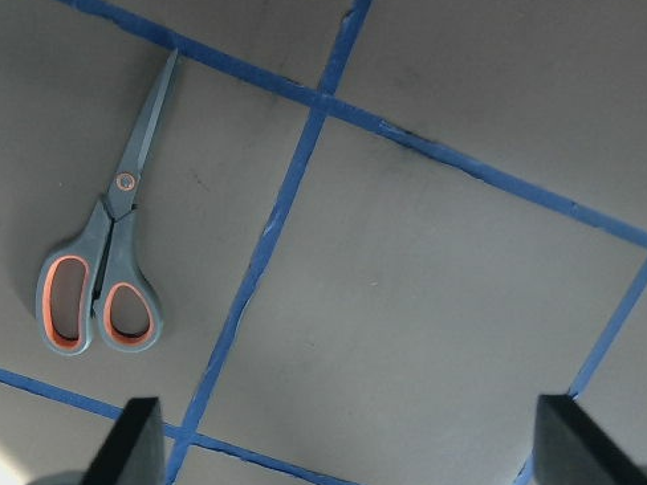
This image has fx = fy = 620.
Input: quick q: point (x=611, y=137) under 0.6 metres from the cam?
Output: yes
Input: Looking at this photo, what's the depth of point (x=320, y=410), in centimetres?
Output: About 41.7 centimetres from the camera.
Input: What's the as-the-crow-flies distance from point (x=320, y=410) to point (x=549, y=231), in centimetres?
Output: Estimated: 18.9 centimetres.
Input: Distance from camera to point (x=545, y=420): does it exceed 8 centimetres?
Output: yes
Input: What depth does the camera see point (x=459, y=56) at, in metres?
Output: Approximately 0.358 metres.
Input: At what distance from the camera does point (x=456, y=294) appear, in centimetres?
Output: Looks like 40.0 centimetres.
